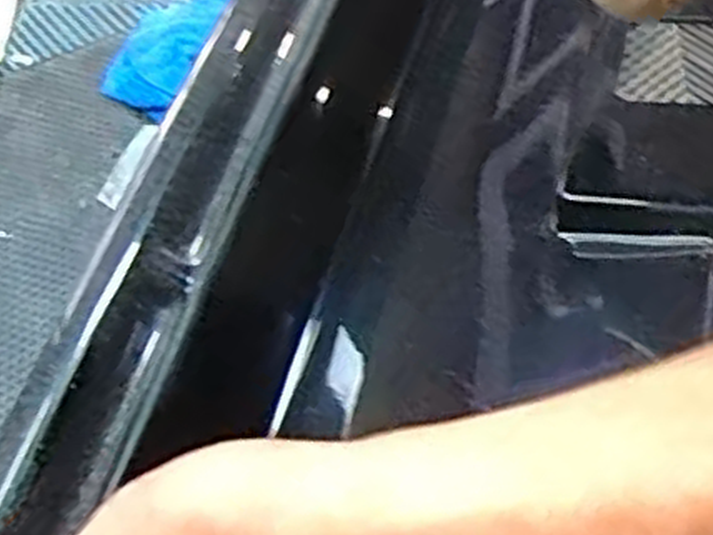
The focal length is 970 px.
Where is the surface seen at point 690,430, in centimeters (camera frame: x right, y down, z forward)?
(6.7, 3.3, 19.7)

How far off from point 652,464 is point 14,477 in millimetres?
207

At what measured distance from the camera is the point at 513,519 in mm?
209

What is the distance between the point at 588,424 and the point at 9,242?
0.84 meters

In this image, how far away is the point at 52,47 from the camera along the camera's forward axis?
1.09 meters

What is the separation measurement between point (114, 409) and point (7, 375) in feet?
1.91

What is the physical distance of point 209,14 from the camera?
1.08 meters

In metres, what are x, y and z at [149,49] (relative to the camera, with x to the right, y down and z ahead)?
(-0.222, -0.234, 1.029)

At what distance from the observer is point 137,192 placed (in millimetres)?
372

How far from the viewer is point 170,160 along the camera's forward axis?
1.243 ft

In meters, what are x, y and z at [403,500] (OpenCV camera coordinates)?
(0.011, 0.052, 0.222)

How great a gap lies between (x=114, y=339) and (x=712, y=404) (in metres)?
0.22

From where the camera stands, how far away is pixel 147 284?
35.5 centimetres

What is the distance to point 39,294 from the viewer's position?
0.93 m

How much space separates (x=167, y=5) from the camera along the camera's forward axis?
112.5cm

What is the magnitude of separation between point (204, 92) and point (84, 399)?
137 mm

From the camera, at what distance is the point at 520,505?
0.684 feet

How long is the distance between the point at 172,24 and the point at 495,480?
93.6cm
